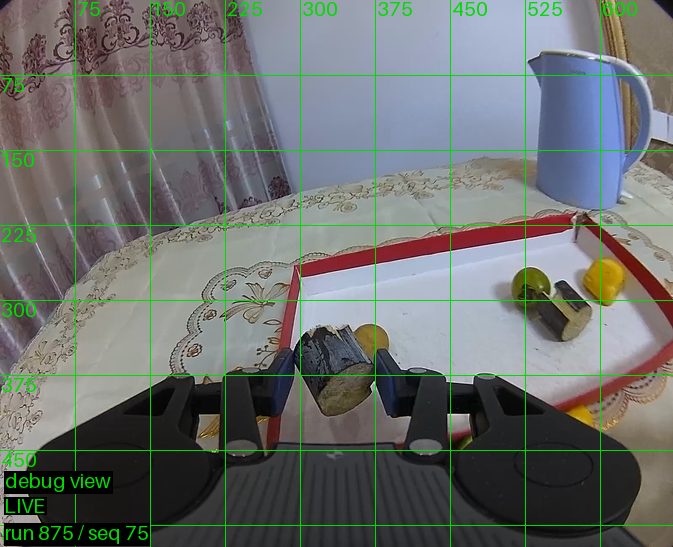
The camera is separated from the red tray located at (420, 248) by 0.289 metres.
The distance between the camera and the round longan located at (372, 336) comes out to 0.212 metres.
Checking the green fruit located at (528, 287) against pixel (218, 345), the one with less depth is the green fruit located at (528, 287).
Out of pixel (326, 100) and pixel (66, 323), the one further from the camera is pixel (326, 100).
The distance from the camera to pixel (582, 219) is 0.260 metres.
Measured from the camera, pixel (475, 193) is 0.431 metres away.
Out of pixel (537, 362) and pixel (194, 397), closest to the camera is pixel (194, 397).
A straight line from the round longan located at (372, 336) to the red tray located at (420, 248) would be 0.117 metres long.
